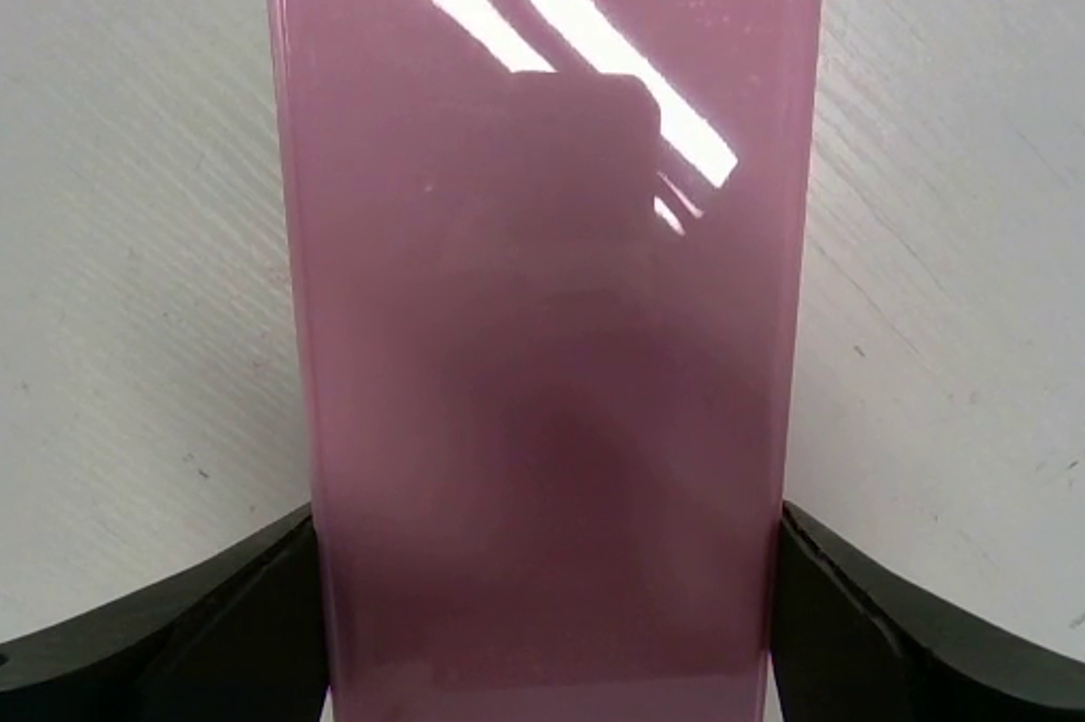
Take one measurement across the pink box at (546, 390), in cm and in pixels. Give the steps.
Real size ≈ 6.9 cm
Opposite edges: (308, 390), (787, 390)
Size in pixels = 787 - 308 = 479 px
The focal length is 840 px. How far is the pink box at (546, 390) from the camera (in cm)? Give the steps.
Distance = focal length × real size / size in pixels = 840 × 6.9 / 479 = 12.1 cm
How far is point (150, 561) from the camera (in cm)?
20.7
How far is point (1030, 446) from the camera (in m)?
0.201
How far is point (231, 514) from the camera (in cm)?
20.4
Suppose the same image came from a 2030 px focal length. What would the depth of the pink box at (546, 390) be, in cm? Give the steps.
Distance = focal length × real size / size in pixels = 2030 × 6.9 / 479 = 29.2 cm
